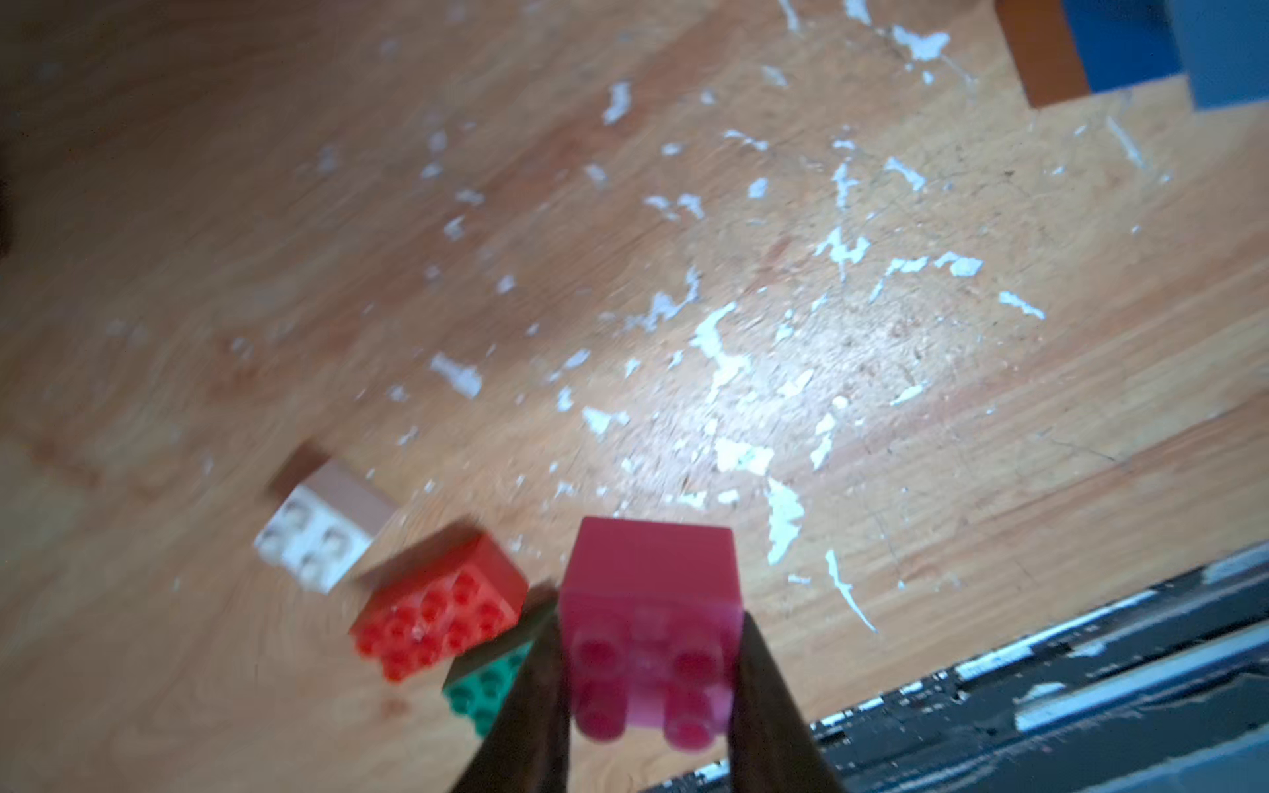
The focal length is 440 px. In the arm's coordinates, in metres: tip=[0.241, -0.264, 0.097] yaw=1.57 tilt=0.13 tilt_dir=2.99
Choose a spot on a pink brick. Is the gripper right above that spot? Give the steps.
Pink brick: at (650, 619)
Going straight down, the gripper lands at: (642, 634)
Gap right in the picture ≈ 0.001 m
Gap up in the picture ≈ 0.015 m
Picture right, in the arm's axes = (cos(yaw), sin(yaw)) = (cos(1.57), sin(1.57)) = (0.001, 1.000)
Picture up, in the arm's axes = (-sin(yaw), cos(yaw)) = (-1.000, 0.001)
Move = gap right * picture right + gap up * picture up = 0.001 * (0.001, 1.000) + 0.015 * (-1.000, 0.001) = (-0.015, 0.001) m
Goal = tip + move = (0.241, -0.264) + (-0.015, 0.001) = (0.226, -0.263) m
Length of the move = sqrt((-0.015)^2 + 0.001^2) = 0.015 m
Lined up (within 0.02 m)? 0.015 < 0.02, so yes
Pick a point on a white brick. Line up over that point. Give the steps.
White brick: at (314, 534)
Going straight down, the gripper lands at: (642, 634)
Gap right in the picture ≈ -0.118 m
Gap up in the picture ≈ -0.023 m (measured in the arm's xy plane; from this camera angle, the point appears above the landing spot)
Picture right, in the arm's axes = (cos(yaw), sin(yaw)) = (cos(1.57), sin(1.57)) = (0.001, 1.000)
Picture up, in the arm's axes = (-sin(yaw), cos(yaw)) = (-1.000, 0.001)
Move = gap right * picture right + gap up * picture up = -0.118 * (0.001, 1.000) + (-0.023) * (-1.000, 0.001) = (0.023, -0.118) m
Goal = tip + move = (0.241, -0.264) + (0.023, -0.118) = (0.264, -0.382) m
Length of the move = sqrt(0.023^2 + (-0.118)^2) = 0.120 m
Lined up already (within 0.02 m)? 0.120 >= 0.02, so no
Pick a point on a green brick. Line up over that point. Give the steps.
Green brick: at (487, 684)
Going straight down, the gripper lands at: (642, 634)
Gap right in the picture ≈ -0.065 m
Gap up in the picture ≈ -0.096 m
Picture right, in the arm's axes = (cos(yaw), sin(yaw)) = (cos(1.57), sin(1.57)) = (0.001, 1.000)
Picture up, in the arm's axes = (-sin(yaw), cos(yaw)) = (-1.000, 0.001)
Move = gap right * picture right + gap up * picture up = -0.065 * (0.001, 1.000) + (-0.096) * (-1.000, 0.001) = (0.096, -0.065) m
Goal = tip + move = (0.241, -0.264) + (0.096, -0.065) = (0.337, -0.329) m
Length of the move = sqrt(0.096^2 + (-0.065)^2) = 0.116 m
Lined up already (within 0.02 m)? 0.116 >= 0.02, so no
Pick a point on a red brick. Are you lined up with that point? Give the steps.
Red brick: at (440, 609)
Going straight down, the gripper lands at: (642, 634)
Gap right in the picture ≈ -0.078 m
Gap up in the picture ≈ -0.056 m (measured in the arm's xy plane; from this camera angle, the point appears above the landing spot)
Picture right, in the arm's axes = (cos(yaw), sin(yaw)) = (cos(1.57), sin(1.57)) = (0.001, 1.000)
Picture up, in the arm's axes = (-sin(yaw), cos(yaw)) = (-1.000, 0.001)
Move = gap right * picture right + gap up * picture up = -0.078 * (0.001, 1.000) + (-0.056) * (-1.000, 0.001) = (0.056, -0.078) m
Goal = tip + move = (0.241, -0.264) + (0.056, -0.078) = (0.297, -0.342) m
Length of the move = sqrt(0.056^2 + (-0.078)^2) = 0.096 m
Lined up (within 0.02 m)? 0.096 >= 0.02, so no
